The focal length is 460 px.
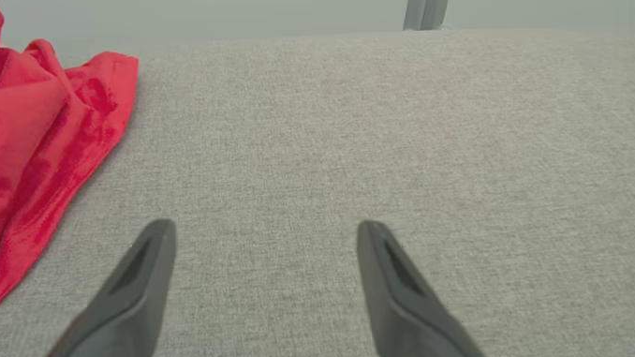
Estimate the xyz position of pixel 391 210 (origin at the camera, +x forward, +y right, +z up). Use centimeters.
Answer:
(21.3, 3.3, -1.5)

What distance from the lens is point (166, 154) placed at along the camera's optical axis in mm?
233

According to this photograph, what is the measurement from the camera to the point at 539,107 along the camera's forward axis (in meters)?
0.290

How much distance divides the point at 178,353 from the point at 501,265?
0.132 m

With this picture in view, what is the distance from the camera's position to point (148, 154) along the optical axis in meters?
0.232

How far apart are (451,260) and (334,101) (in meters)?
0.127

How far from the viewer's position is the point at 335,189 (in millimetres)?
221

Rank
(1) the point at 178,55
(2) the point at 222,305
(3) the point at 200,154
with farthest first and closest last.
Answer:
(1) the point at 178,55 → (3) the point at 200,154 → (2) the point at 222,305

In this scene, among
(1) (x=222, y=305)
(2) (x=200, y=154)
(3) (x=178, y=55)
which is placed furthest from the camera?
(3) (x=178, y=55)

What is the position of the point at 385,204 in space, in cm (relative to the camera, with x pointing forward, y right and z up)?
(21.6, 3.1, -1.2)

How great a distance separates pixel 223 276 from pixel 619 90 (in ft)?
0.925

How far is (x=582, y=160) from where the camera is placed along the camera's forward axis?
0.826ft

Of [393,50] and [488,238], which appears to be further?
[393,50]

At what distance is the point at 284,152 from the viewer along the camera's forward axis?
240mm

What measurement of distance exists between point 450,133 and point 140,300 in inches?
8.49

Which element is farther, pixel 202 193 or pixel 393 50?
pixel 393 50

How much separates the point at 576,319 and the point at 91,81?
276 mm

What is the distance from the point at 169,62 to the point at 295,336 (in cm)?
22.7

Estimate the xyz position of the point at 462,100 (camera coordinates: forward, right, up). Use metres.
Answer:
(0.291, 0.085, 0.046)

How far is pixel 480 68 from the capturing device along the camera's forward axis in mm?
327

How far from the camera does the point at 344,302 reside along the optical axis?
17.4cm

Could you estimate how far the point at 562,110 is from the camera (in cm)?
29.0

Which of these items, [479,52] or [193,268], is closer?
[193,268]
